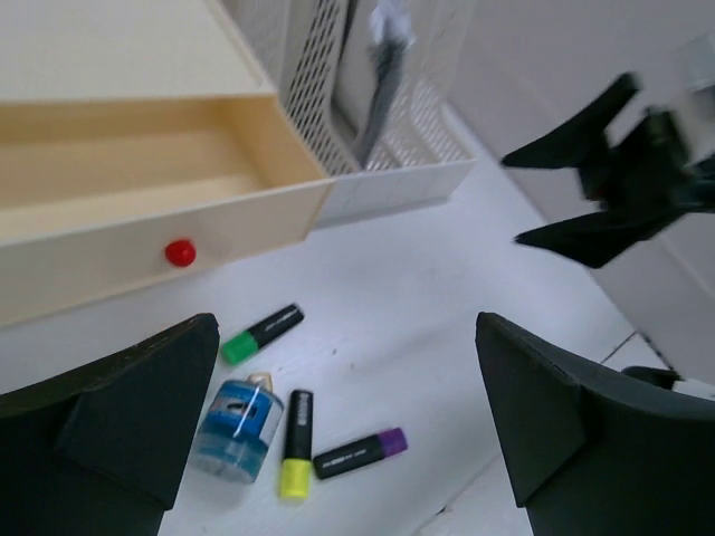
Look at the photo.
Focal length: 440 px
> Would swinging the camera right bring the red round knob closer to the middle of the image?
No
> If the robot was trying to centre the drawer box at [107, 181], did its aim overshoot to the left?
No
